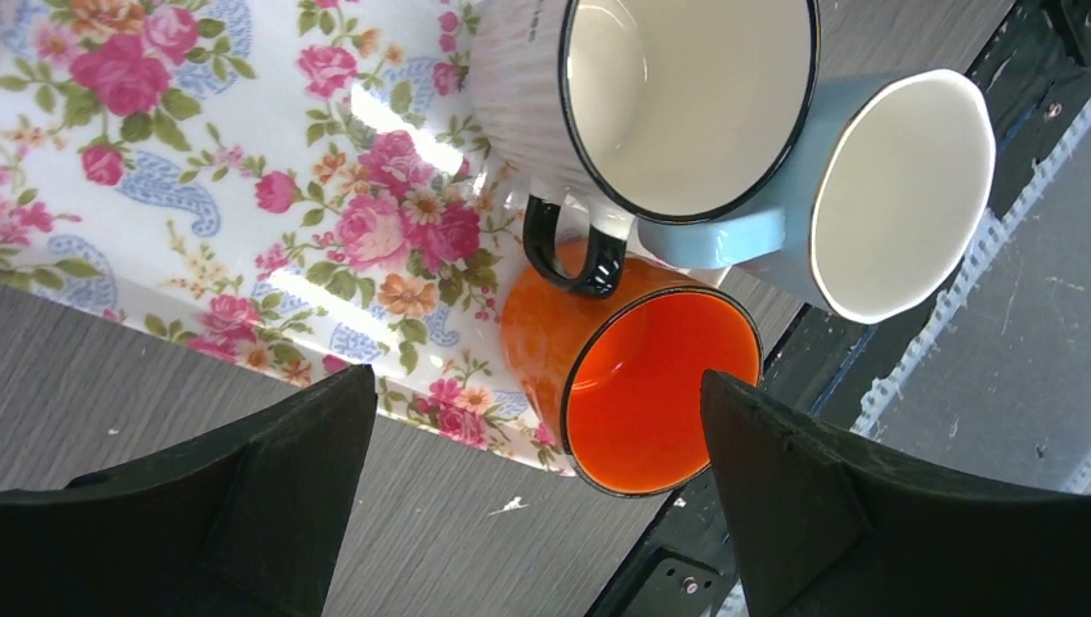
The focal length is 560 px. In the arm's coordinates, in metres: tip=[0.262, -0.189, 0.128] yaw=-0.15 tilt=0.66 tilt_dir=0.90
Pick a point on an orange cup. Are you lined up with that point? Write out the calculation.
Orange cup: pixel (643, 386)
Spot straight below the gripper: (449, 279)
Offset right in the image ≈ 0.084 m
Offset up in the image ≈ -0.053 m
Image right, in the arm's axes = (cos(yaw), sin(yaw)) = (cos(-0.15), sin(-0.15)) = (0.989, -0.149)
Image up, in the arm's axes = (-sin(yaw), cos(yaw)) = (0.149, 0.989)
Move = offset right × image right + offset up × image up = 0.084 × (0.989, -0.149) + (-0.053) × (0.149, 0.989) = (0.075, -0.065) m
Goal = tip + move = (0.262, -0.189) + (0.075, -0.065) = (0.337, -0.254) m
Distance to move = √(0.075² + (-0.065)²) = 0.099 m
Lined up (within 0.02 m)? 0.099 ≥ 0.02, so no
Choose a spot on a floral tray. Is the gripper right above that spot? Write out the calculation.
Floral tray: pixel (193, 193)
Spot straight below the gripper: (449, 279)
Offset right in the image ≈ -0.093 m
Offset up in the image ≈ 0.042 m
Image right, in the arm's axes = (cos(yaw), sin(yaw)) = (cos(-0.15), sin(-0.15)) = (0.989, -0.149)
Image up, in the arm's axes = (-sin(yaw), cos(yaw)) = (0.149, 0.989)
Move = offset right × image right + offset up × image up = -0.093 × (0.989, -0.149) + 0.042 × (0.149, 0.989) = (-0.086, 0.055) m
Goal = tip + move = (0.262, -0.189) + (-0.086, 0.055) = (0.176, -0.134) m
Distance to move = √((-0.086)² + 0.055²) = 0.102 m
Lined up (within 0.02 m)? 0.102 ≥ 0.02, so no
